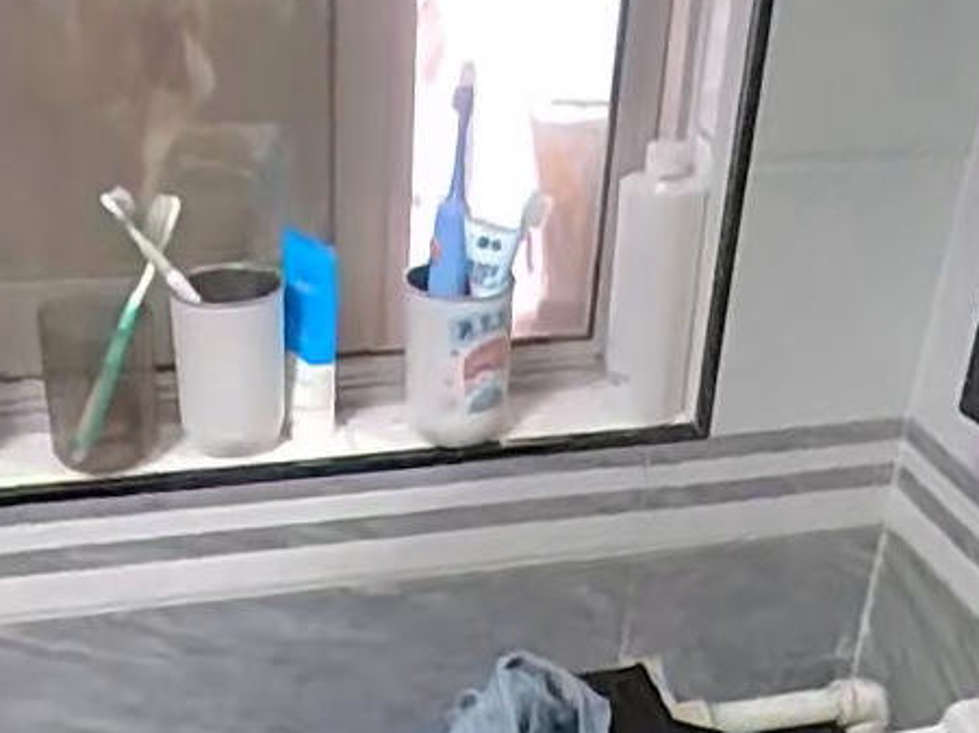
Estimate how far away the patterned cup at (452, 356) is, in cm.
97.3
